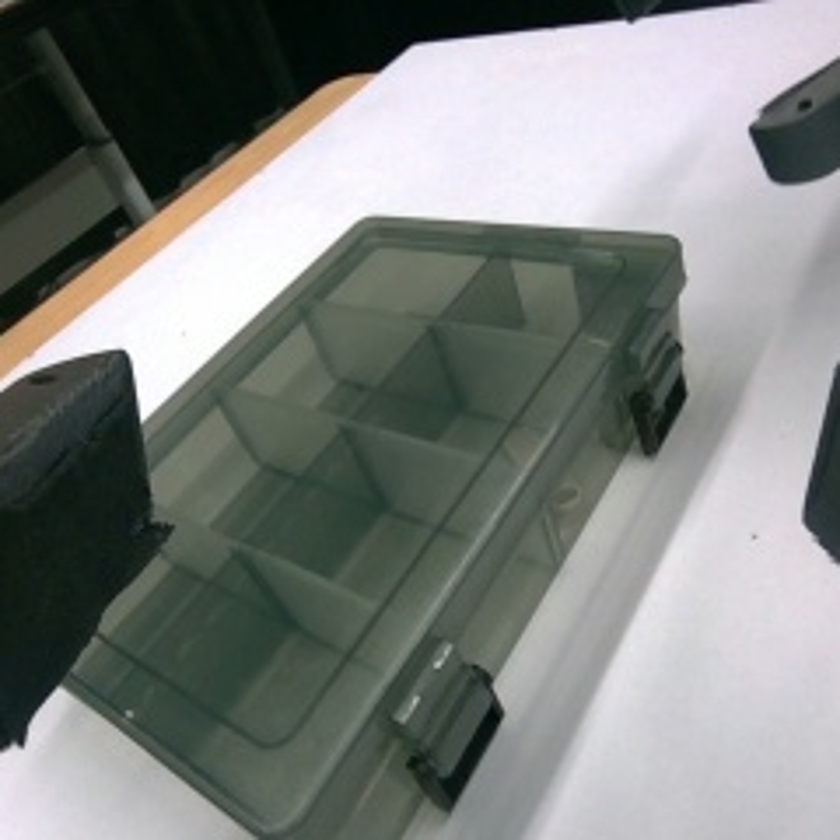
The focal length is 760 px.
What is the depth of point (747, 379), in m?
0.248
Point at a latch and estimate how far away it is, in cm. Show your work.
Position in the image: (446, 712)
Edges: (412, 771), (470, 667)
Apparent span = √((470 - 412)² + (771 - 667)²) = 119 px
Physical span ≈ 2.4 cm
Depth = focal length × physical span / apparent span = 760 × 2.4 / 119 = 15.3 cm
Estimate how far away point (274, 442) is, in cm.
25.9
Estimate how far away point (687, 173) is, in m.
0.353
